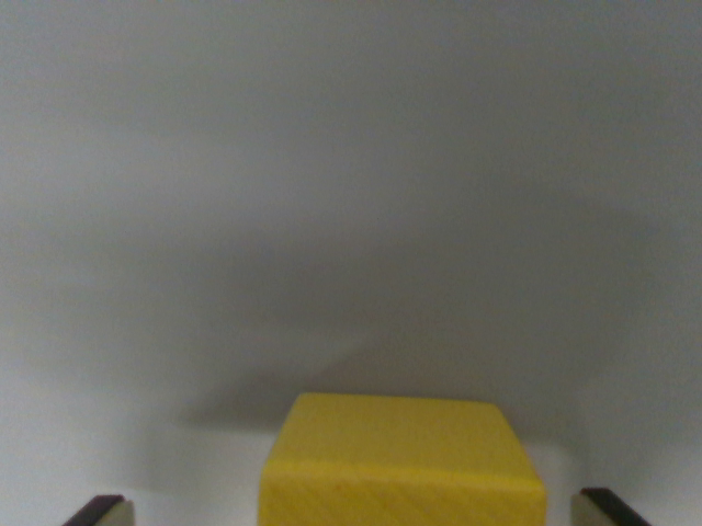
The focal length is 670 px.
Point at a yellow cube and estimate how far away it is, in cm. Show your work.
Position in the image: (403, 460)
Edge pixels: (268, 459), (529, 459)
Apparent size = 529 - 268 = 261 px
Physical size ≈ 4.2 cm
Distance from the camera = focal length × physical size / apparent size = 670 × 4.2 / 261 = 10.8 cm
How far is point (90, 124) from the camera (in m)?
0.138
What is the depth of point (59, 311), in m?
0.142
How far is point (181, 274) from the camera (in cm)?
14.1
